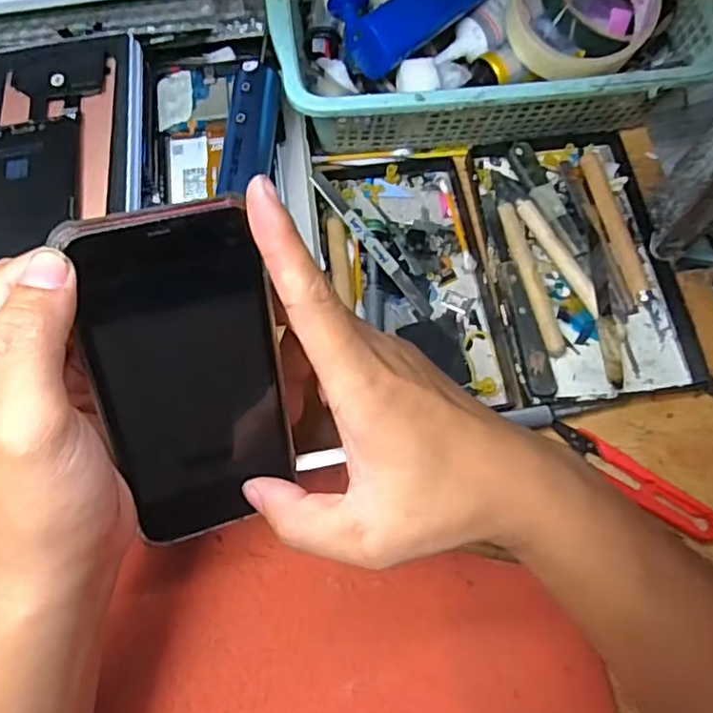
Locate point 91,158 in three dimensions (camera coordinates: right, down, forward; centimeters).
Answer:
(-15.5, -11.6, 34.5)

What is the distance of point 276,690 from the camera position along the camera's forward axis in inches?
12.16

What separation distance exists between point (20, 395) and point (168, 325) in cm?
6.7

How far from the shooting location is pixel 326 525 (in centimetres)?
24.5

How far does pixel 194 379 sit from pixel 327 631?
15.5cm

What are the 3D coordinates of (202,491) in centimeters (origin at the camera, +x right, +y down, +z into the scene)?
(-7.1, 6.2, 27.9)

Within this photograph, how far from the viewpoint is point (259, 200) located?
0.725 feet

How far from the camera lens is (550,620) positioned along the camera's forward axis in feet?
1.07

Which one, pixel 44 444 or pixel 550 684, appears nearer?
pixel 44 444

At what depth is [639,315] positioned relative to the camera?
0.39 m

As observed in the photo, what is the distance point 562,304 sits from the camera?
0.39m

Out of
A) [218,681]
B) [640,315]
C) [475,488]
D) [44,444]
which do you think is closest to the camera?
[44,444]

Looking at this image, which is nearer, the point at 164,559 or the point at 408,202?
the point at 164,559

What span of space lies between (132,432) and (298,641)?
0.478 ft

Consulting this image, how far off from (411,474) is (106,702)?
0.20 meters

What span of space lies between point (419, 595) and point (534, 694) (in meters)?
0.07

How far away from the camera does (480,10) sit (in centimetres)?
39.4

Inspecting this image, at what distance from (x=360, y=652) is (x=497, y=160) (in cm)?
31.4

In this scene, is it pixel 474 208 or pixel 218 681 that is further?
pixel 474 208

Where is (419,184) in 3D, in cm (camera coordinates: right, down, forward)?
(4.2, -11.6, 41.6)

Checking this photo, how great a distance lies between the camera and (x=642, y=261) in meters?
0.40

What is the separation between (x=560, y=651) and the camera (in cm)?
32.0

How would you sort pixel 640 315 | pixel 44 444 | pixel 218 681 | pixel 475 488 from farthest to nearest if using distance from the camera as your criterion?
pixel 640 315
pixel 218 681
pixel 475 488
pixel 44 444
